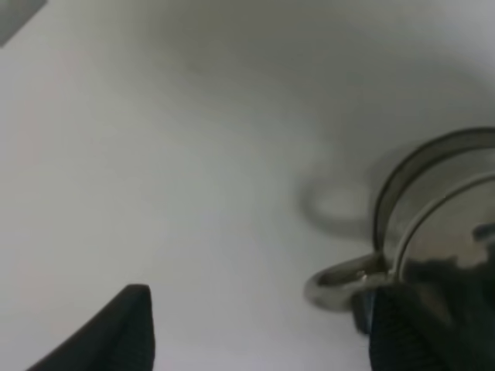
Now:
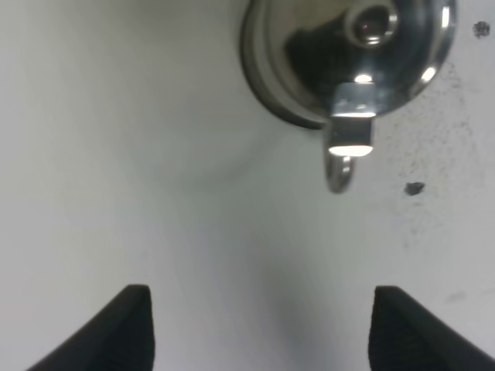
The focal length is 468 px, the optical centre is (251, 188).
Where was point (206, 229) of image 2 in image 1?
out of view
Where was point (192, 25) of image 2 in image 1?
[348, 243]
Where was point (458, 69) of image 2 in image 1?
out of view
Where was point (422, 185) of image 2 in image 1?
out of view
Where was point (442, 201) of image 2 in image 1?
out of view
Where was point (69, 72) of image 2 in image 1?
[232, 301]
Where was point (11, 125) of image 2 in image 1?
[187, 356]
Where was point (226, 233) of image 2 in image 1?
out of view
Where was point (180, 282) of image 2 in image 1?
out of view
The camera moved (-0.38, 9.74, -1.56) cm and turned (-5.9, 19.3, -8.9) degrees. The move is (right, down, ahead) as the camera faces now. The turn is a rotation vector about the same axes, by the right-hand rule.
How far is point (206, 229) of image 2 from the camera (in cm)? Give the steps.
Match in image 1: out of view, so can't triangulate
Estimated depth ≈ 29.6 cm
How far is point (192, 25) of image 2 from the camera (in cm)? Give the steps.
Match in image 1: (348, 243)
Lens distortion: small
Without the rotation = (348, 243) rotated by (5.9, -19.3, 8.9) degrees = (183, 196)
Disparity in y = 196 - 25 = 171 px
Pixels from centre = 196 - 188 = 8 px
Depth = (focal length × move down - pixels from centre × move ahead) / disparity = (468 × 9.74 - 8 × (-1.56)) / 171 = (4558.32 - (-12.48)) / 171 = 4570.8 / 171 = 26.7 cm
